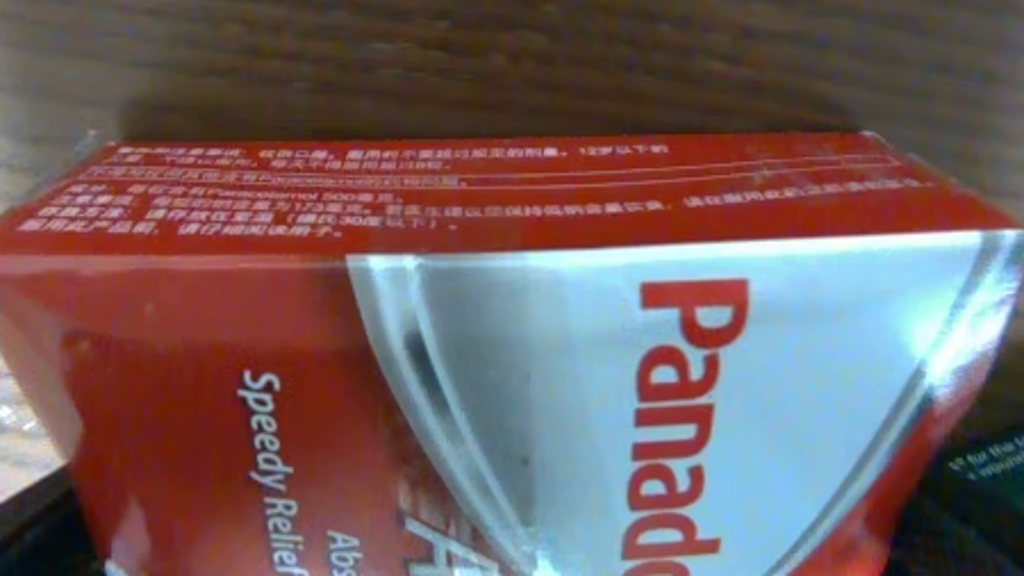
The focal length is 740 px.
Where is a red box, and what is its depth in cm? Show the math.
Location: (517, 369)
Endpoints: (17, 374), (987, 369)
Apparent size = sqrt((987 - 17)^2 + (374 - 369)^2) = 970 px
Actual size: about 8.3 cm
Depth = focal length * actual size / apparent size = 740 * 8.3 / 970 = 6.3 cm
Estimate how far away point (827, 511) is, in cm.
6.6
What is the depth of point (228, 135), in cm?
8.7
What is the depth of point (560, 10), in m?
0.08
